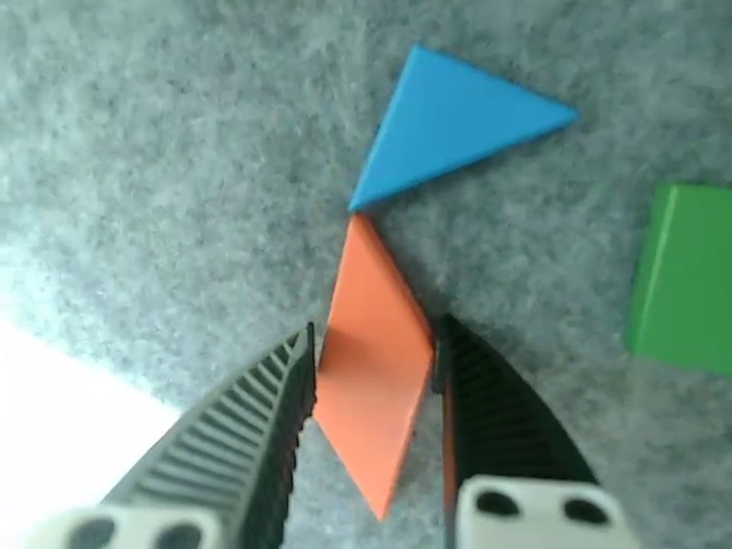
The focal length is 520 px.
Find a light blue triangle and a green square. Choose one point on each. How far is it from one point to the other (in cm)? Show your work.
Light blue triangle: pixel (452, 120), depth ≈ 10.0 cm
Green square: pixel (686, 281), depth ≈ 9.8 cm
Gap across the image ≈ 5.3 cm
Depth gap = 10.0 - 9.8 = 0.2 cm
Total distance = √(gap across the image² + depth gap²) = √(5.3² + 0.2²) = 5.3 cm
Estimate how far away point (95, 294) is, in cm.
12.7
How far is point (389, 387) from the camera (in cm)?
11.7
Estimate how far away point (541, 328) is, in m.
0.110
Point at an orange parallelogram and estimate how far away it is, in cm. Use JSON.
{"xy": [372, 394], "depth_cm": 11.9}
